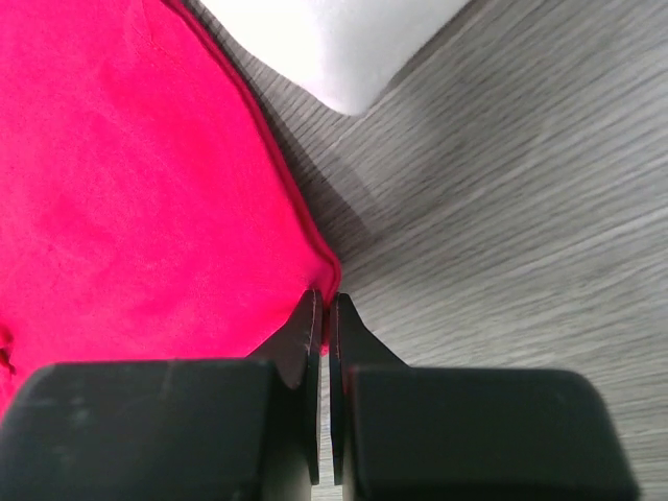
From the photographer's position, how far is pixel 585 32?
95 millimetres

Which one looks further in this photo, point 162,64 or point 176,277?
point 176,277

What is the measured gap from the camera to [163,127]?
0.163 meters

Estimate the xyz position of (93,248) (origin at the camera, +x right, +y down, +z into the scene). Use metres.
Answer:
(-0.134, -0.001, 0.224)

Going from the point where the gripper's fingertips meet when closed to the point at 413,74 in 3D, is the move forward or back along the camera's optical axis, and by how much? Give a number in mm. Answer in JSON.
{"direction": "back", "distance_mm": 33}

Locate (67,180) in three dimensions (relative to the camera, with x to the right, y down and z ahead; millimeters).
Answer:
(-138, -36, 209)

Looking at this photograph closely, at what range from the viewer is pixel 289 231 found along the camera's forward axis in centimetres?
15.7

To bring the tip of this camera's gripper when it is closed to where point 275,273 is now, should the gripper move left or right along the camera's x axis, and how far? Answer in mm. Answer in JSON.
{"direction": "left", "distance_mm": 22}

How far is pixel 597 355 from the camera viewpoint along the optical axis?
0.129 m

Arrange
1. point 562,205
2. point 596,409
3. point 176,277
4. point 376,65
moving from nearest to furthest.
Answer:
1. point 596,409
2. point 376,65
3. point 562,205
4. point 176,277

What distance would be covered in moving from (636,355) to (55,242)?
28.3 cm

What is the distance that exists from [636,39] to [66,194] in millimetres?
244

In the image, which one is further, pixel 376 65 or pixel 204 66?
pixel 204 66

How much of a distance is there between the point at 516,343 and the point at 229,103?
13.1 centimetres

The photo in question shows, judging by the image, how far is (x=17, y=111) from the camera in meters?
0.200

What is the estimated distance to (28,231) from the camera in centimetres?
24.6

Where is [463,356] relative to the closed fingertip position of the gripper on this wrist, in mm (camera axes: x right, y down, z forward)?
(51, 22, 4)

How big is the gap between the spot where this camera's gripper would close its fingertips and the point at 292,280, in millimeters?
23

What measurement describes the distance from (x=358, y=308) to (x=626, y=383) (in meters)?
0.093

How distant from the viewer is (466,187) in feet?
0.408

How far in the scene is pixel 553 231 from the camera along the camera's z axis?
0.118 m

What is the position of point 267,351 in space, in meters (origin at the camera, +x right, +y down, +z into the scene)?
(-0.015, 0.022, 0.088)

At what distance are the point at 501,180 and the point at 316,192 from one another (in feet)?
0.208

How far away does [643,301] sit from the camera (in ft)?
0.379

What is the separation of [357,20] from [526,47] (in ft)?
0.167

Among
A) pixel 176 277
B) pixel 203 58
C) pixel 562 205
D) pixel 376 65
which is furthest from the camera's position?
pixel 176 277
